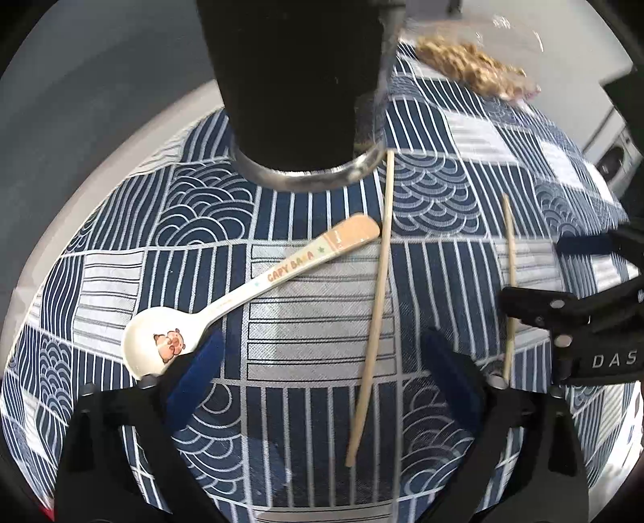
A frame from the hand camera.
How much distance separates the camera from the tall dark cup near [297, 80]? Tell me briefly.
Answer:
It's 77 mm away.
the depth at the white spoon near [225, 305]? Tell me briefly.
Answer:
The white spoon near [225, 305] sits about 116 mm away.
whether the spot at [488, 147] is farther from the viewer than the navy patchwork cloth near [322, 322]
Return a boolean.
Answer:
True
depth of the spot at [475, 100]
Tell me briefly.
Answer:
It's about 199 mm away.
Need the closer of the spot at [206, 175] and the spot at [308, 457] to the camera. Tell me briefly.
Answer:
The spot at [308, 457].
